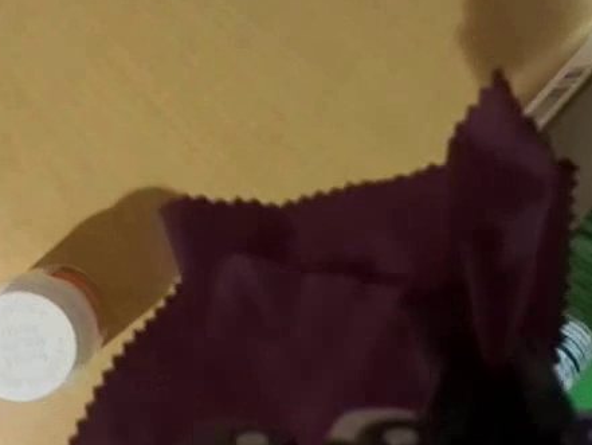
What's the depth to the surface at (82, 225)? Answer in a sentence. In this image, the depth of the surface at (82, 225) is roughly 47.0 centimetres.
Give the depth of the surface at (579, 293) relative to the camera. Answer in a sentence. From where the picture was taken, the surface at (579, 293) is about 36.7 centimetres away.
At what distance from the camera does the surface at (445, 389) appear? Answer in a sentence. The camera sees the surface at (445, 389) at a depth of 14.6 centimetres.
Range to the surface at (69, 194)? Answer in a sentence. Measured from the camera, the surface at (69, 194) is 46.9 centimetres away.
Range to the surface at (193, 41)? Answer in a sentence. In camera coordinates, the surface at (193, 41) has a depth of 47.2 centimetres.
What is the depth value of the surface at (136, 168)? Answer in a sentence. From the lens, the surface at (136, 168) is about 47.1 centimetres away.
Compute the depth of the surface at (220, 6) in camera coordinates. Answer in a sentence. The distance from the camera to the surface at (220, 6) is 47.2 centimetres.
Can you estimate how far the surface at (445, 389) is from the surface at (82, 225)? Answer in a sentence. The real-world distance between the surface at (82, 225) and the surface at (445, 389) is approximately 34.8 centimetres.
